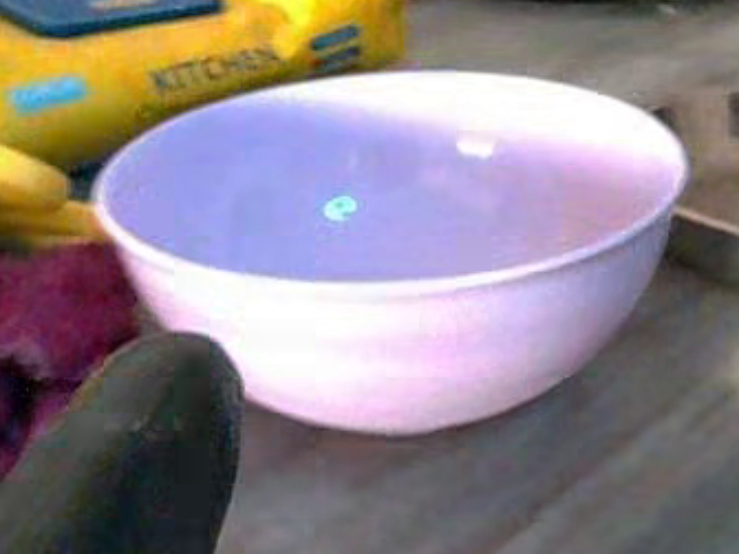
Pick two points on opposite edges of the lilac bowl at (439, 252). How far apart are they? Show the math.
Physical size ≈ 11.3 cm
Edge pixels: (120, 252), (662, 252)
Size in pixels = 662 - 120 = 542 px
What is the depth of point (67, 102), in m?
0.329
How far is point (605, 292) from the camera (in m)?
0.182
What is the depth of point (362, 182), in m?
0.270
